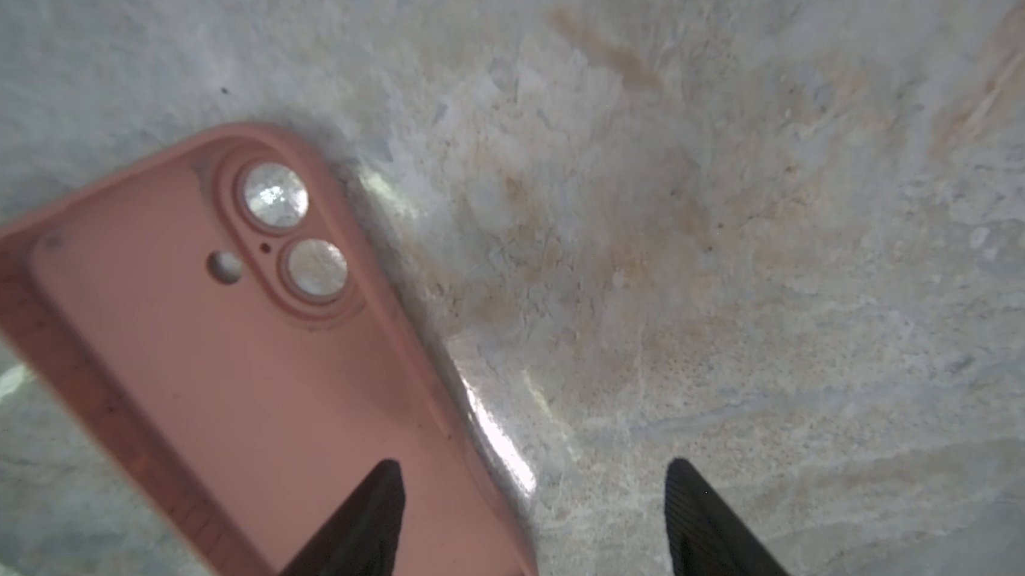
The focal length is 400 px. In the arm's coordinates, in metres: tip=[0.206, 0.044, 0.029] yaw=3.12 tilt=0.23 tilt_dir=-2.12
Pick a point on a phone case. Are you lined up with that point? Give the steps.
Phone case: at (248, 394)
Going straight down, the gripper lands at: (519, 417)
Error right in the picture ≈ -0.070 m
Error up in the picture ≈ 0.012 m
Picture right, in the arm's axes = (cos(yaw), sin(yaw)) = (cos(3.12), sin(3.12)) = (-1.000, 0.022)
Picture up, in the arm's axes = (-sin(yaw), cos(yaw)) = (-0.022, -1.000)
Move = error right * picture right + error up * picture up = -0.070 * (-1.000, 0.022) + 0.012 * (-0.022, -1.000) = (0.070, -0.014) m
Goal = tip + move = (0.206, 0.044) + (0.070, -0.014) = (0.276, 0.030) m
Distance to move = sqrt(0.070^2 + (-0.014)^2) = 0.071 m
Lined up (within 0.02 m)? 0.071 >= 0.02, so no
